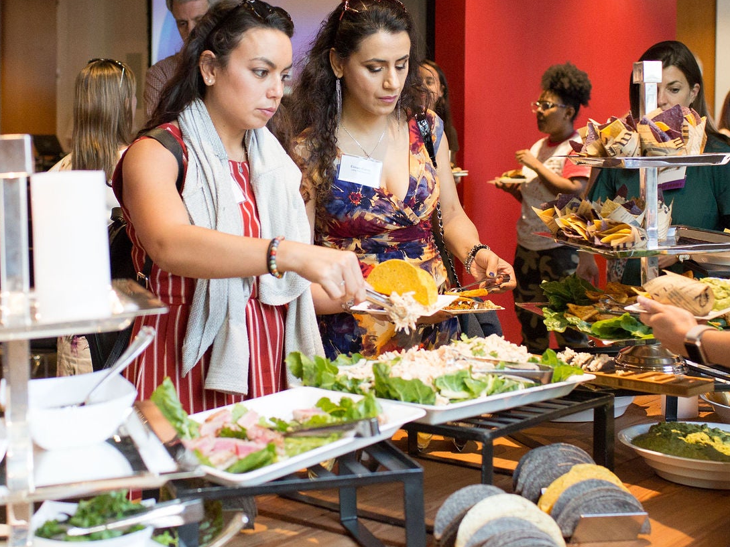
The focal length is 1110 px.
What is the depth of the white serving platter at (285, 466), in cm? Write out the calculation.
Edges: (207, 475), (412, 403)
True size across the view ≈ 32.5 cm
Size in pixels = sqrt((412 - 207)^2 + (475 - 403)^2) = 217 px
Depth = focal length * true size / size in pixels = 1110 * 32.5 / 217 = 166.2 cm
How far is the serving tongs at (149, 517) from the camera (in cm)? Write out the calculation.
Edges: (68, 535), (203, 507)
True size across the view ≈ 15.5 cm
Size in pixels = sqrt((203 - 68)^2 + (535 - 507)^2) = 138 px
Depth = focal length * true size / size in pixels = 1110 * 15.5 / 138 = 124.7 cm
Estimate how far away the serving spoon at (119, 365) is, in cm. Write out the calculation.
Edges: (154, 327), (82, 404)
True size across the view ≈ 11.6 cm
Size in pixels = sqrt((154 - 82)^2 + (404 - 327)^2) = 105 px
Depth = focal length * true size / size in pixels = 1110 * 11.6 / 105 = 122.6 cm
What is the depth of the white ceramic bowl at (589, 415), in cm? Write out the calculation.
Edges: (562, 422), (637, 395)
True size across the view ≈ 18.2 cm
Size in pixels = sqrt((637 - 562)^2 + (422 - 395)^2) = 80 px
Depth = focal length * true size / size in pixels = 1110 * 18.2 / 80 = 252.5 cm
